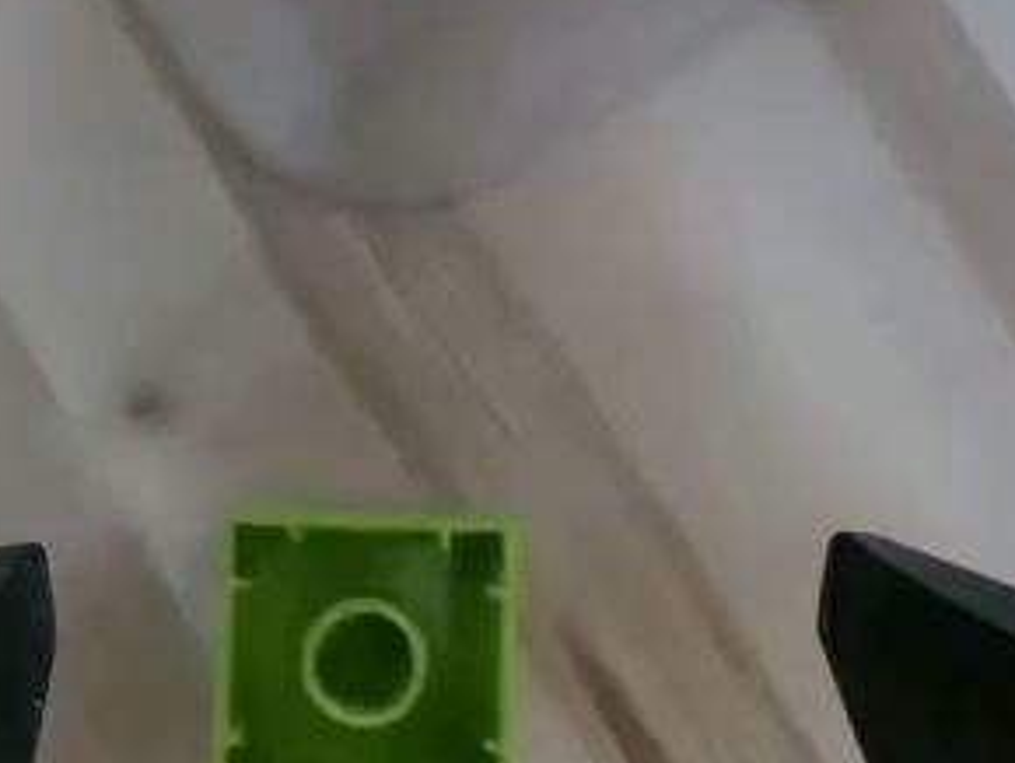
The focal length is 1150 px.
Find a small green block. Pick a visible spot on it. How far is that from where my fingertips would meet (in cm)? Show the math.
Where the fingertips would meet: at (471, 606), depth ~ 10.9 cm
Small green block: at (369, 596), depth ~ 12.2 cm
Forward = object depth - fingertip depth = 12.2 - 10.9 = 1.3 cm
Right of the fingertips ~ -1.0 cm
Down from the fingertips ~ 0.1 cm
Straight-line distance = sqrt(forward**2 + right**2 + down**2) = sqrt(1.3**2 + (-1.0)**2 + 0.1**2) = 1.6 cm
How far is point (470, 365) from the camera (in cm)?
14.7
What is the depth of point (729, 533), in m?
0.147
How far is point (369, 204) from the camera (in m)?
0.148
